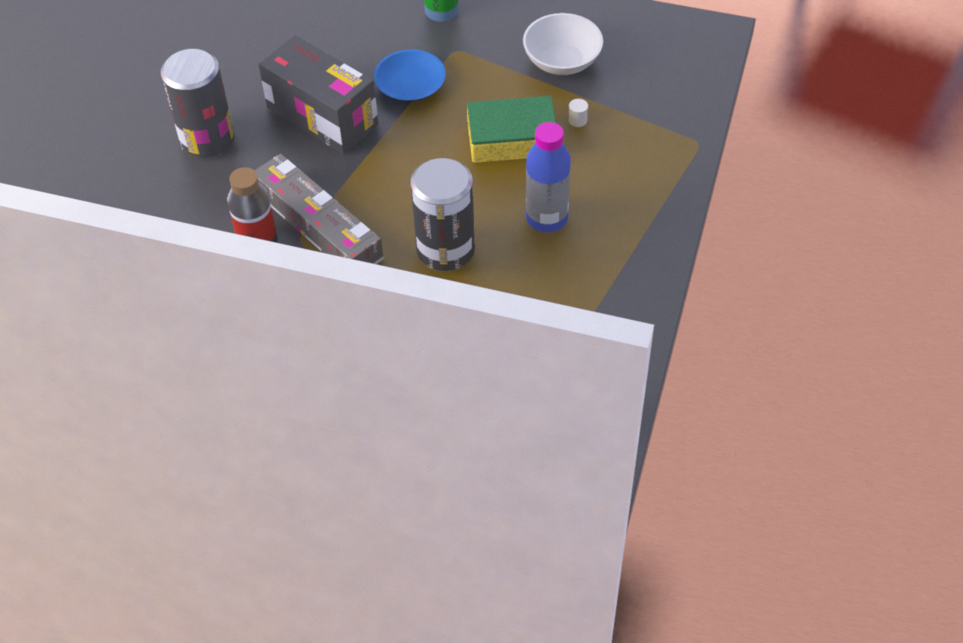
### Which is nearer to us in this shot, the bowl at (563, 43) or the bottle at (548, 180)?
bottle

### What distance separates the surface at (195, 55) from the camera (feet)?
5.4

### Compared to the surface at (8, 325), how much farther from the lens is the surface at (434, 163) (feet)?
1.1

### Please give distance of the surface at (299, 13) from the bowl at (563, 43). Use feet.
1.1

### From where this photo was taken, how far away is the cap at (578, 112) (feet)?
5.6

